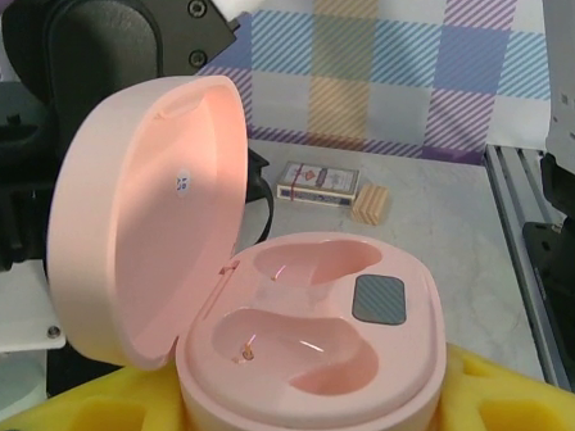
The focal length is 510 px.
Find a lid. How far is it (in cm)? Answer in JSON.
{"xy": [150, 189], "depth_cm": 7.8}
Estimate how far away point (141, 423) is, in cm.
6.6
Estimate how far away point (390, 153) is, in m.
0.770
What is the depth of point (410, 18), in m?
0.674
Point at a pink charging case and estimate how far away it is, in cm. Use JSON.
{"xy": [309, 371], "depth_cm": 6.8}
